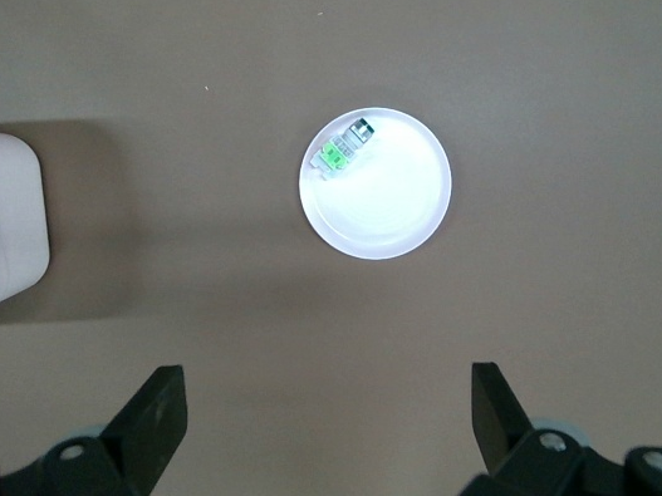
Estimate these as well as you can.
> Looking at the plate at (x=385, y=206), how wide is it in mm? Reply in plain English.
Measured across, the plate at (x=385, y=206) comes to 186 millimeters.
> How far away does the plate at (x=385, y=206) sit from the point where this was shot in mm? Reply in plain English.
The plate at (x=385, y=206) appears at a camera distance of 607 millimeters.
